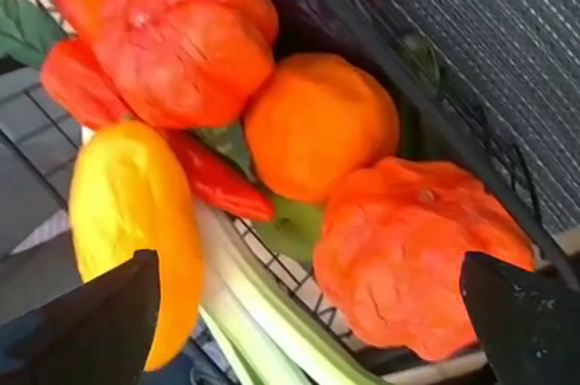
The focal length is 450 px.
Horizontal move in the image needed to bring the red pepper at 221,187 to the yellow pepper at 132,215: left.
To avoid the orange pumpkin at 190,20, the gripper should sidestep right.
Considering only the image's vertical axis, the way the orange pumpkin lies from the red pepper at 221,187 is up.
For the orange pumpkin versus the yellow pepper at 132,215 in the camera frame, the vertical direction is up.
